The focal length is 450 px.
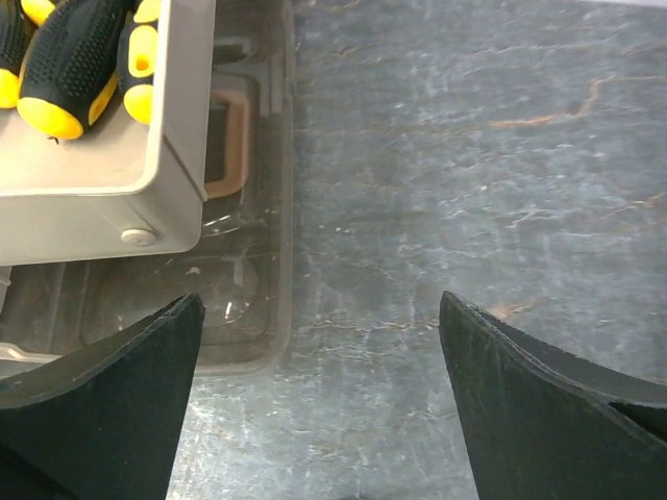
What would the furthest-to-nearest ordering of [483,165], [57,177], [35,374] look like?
[483,165] > [57,177] > [35,374]

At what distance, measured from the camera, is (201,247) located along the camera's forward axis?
0.359 meters

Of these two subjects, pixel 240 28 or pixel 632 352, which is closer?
pixel 632 352

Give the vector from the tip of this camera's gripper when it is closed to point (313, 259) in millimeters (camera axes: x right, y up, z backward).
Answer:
(-12, 10, -200)

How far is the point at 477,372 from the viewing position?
0.111 meters

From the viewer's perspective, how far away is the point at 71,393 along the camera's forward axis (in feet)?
0.236

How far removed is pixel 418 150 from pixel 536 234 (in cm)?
11.6

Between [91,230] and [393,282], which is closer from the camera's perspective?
[91,230]

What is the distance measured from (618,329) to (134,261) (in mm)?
363

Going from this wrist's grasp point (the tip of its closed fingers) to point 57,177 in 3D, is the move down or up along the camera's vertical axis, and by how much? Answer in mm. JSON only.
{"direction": "up", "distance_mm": 43}

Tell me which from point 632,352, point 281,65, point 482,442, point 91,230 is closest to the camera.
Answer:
point 482,442

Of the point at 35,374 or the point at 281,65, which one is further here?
the point at 281,65

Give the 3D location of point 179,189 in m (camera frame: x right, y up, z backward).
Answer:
(-0.046, 0.018, -0.133)

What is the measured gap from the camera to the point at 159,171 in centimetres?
11.9

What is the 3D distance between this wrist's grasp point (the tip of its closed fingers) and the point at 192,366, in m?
0.045

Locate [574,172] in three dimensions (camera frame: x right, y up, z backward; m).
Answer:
(0.194, 0.062, -0.365)

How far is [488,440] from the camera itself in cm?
10.5

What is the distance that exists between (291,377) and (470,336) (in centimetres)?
21.9

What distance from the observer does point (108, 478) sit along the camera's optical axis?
83 mm

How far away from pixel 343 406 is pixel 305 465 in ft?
0.145

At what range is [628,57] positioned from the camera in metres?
0.406

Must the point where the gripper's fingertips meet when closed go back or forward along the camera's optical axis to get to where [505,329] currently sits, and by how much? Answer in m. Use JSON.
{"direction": "back", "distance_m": 0.037}

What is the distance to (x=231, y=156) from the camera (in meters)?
0.391

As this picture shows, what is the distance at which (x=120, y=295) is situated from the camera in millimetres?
347

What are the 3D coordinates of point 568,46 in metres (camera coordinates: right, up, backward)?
(0.217, 0.188, -0.417)

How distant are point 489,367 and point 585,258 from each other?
277 millimetres

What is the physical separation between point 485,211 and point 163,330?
29.8 centimetres
